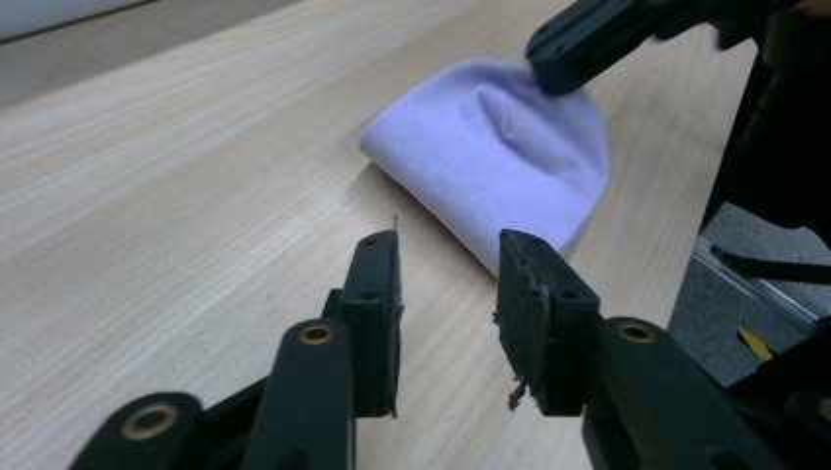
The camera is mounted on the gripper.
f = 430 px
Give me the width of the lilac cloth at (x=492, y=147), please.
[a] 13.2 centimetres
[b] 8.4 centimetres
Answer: [b]
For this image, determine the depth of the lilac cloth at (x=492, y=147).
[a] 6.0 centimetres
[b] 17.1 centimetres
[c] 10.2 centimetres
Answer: [b]
